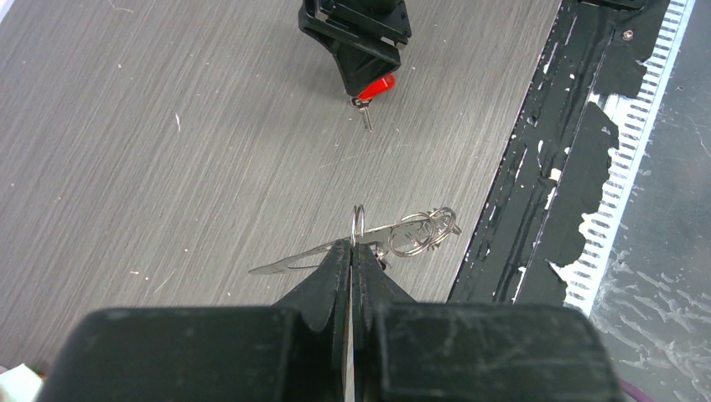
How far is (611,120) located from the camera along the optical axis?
38.0 cm

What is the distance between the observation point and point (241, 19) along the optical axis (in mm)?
462

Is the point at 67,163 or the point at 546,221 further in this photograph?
the point at 67,163

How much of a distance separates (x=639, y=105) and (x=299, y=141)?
369 mm

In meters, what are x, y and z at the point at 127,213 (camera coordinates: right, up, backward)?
(-0.272, -0.013, -0.431)

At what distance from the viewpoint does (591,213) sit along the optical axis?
0.364 m

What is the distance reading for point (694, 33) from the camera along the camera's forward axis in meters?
0.386

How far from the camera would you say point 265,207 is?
0.410 meters

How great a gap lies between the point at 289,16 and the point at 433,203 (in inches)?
11.68

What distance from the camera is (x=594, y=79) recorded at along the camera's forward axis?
15.35 inches

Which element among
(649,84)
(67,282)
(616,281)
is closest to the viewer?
(616,281)

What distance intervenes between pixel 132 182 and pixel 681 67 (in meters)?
0.631

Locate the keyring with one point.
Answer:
(423, 230)

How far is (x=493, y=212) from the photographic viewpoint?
0.379m

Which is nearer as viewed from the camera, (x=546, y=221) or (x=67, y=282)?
(x=546, y=221)

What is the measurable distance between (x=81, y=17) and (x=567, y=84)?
2.072 feet

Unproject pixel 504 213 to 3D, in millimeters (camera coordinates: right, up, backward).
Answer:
(156, -11, -377)

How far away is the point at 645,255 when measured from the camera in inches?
13.81
